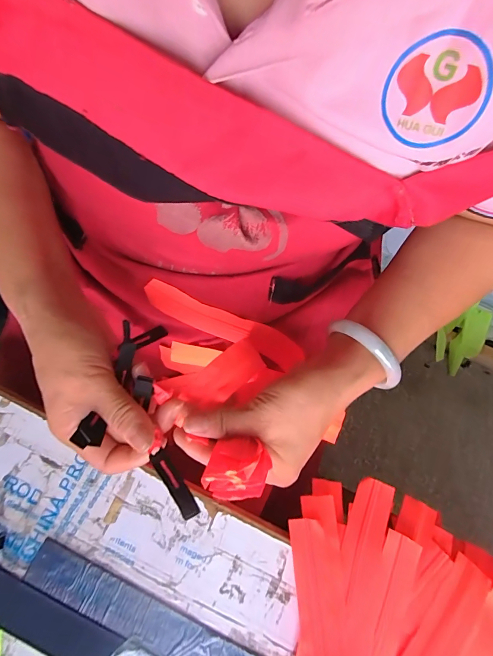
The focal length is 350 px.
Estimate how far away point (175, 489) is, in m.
0.216
